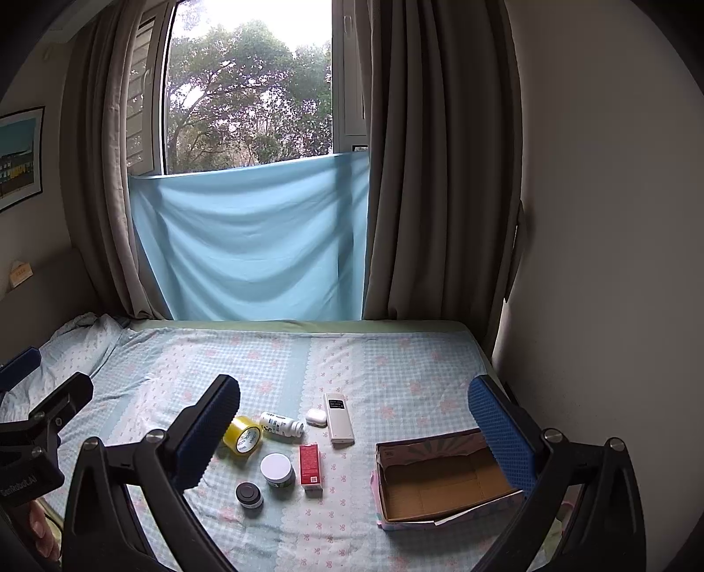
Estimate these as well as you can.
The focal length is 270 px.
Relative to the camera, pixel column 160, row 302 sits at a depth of 47.9 inches.
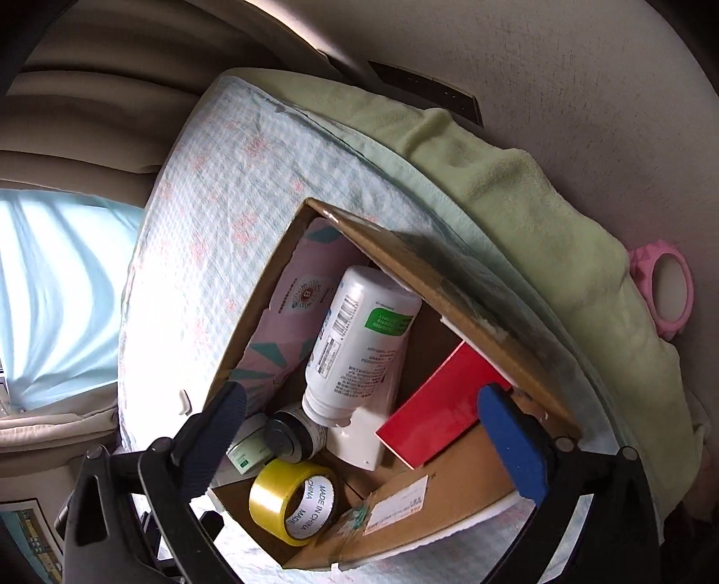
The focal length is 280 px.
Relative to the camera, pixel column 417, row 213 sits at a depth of 7.5 inches.
